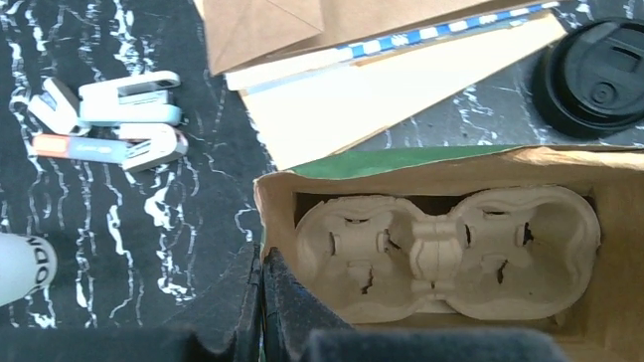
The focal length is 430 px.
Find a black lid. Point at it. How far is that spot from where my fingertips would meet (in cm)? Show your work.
Where the fingertips would meet: pixel (261, 254), depth ≈ 14.9 cm
Black lid: pixel (605, 75), depth ≈ 31.5 cm
Ahead = object depth − fingertip depth = 31.5 − 14.9 = 16.6 cm
Right of the fingertips ≈ 25.3 cm
Down from the fingertips ≈ -11.3 cm
Total distance = √(ahead² + right² + down²) = √(16.6² + 25.3² + (-11.3)²) = 32.3 cm
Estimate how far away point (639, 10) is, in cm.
34.4
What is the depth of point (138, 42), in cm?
45.1
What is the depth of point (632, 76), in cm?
31.1
